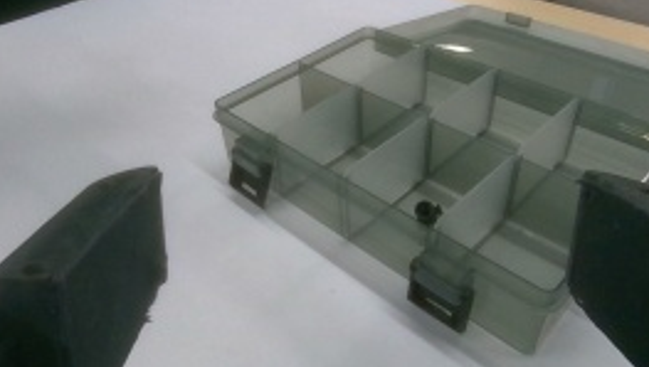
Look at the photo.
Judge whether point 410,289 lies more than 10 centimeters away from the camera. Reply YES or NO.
YES

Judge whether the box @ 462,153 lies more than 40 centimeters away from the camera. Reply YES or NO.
NO

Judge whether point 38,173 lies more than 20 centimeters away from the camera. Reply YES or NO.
YES

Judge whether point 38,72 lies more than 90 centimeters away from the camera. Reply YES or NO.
NO

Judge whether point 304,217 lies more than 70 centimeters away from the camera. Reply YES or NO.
NO

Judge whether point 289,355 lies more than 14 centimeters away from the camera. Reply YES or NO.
YES

